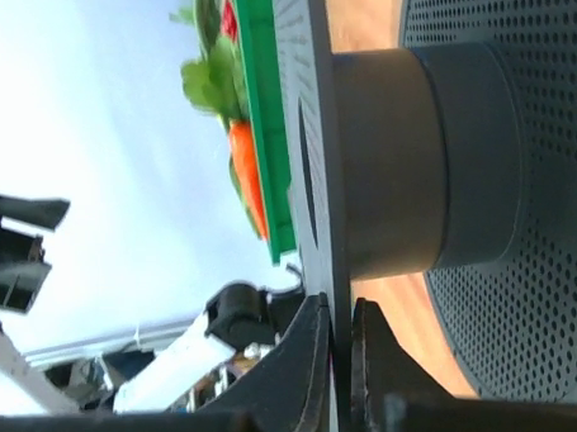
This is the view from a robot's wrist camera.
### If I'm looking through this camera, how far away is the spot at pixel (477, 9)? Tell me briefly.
The camera is 0.178 metres from the spot at pixel (477, 9).

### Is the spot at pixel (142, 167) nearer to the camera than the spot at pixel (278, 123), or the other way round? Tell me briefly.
The spot at pixel (278, 123) is in front.

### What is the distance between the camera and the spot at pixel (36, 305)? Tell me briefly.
Close to 1.070 metres.

